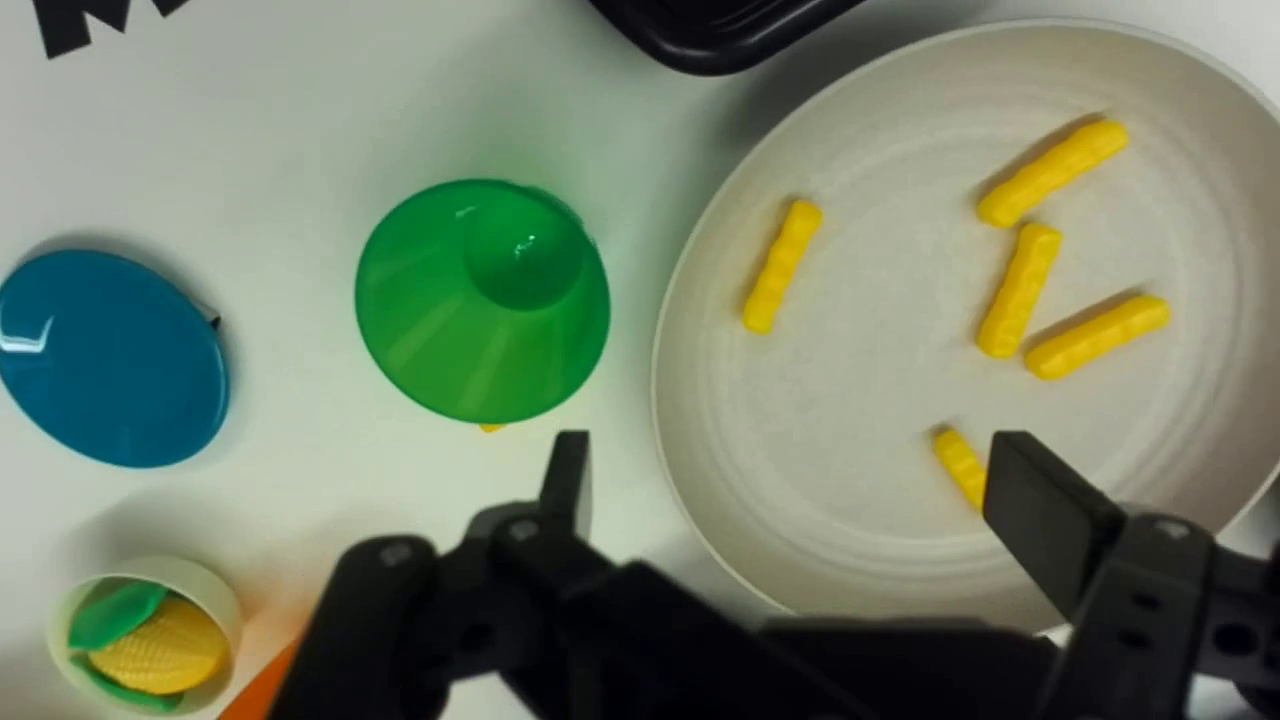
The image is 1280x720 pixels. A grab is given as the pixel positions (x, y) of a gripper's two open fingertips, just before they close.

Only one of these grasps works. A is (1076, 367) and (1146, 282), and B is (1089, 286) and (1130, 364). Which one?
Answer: B

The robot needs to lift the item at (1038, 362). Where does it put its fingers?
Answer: [[1075, 301], [1105, 368]]

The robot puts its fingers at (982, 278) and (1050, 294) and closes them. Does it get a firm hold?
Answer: Yes

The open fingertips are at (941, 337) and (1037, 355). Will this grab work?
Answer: No

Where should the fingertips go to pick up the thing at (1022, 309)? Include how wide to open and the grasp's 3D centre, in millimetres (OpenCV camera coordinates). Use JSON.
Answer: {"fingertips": [[974, 279], [1056, 299]], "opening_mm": 35, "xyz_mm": [148, -28, 291]}

